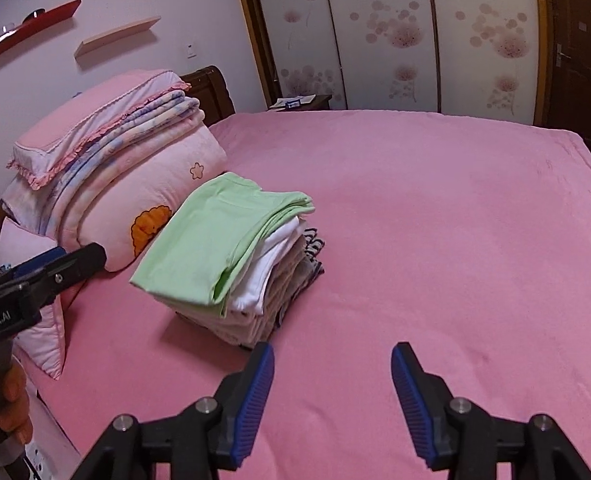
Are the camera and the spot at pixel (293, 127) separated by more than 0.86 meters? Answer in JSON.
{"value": true}
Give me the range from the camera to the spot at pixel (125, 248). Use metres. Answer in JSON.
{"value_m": 0.767}
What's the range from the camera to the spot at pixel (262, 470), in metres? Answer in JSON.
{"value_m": 0.318}
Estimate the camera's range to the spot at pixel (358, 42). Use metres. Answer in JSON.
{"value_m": 1.686}
